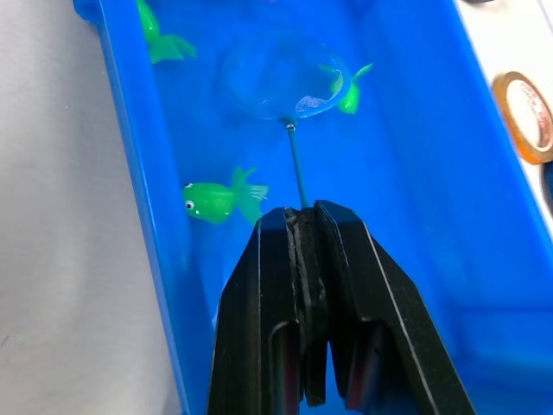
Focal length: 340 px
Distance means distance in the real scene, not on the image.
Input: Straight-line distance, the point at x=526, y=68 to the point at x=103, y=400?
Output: 501mm
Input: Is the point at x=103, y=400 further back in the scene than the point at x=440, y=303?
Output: no
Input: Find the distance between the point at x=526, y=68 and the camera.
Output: 389mm
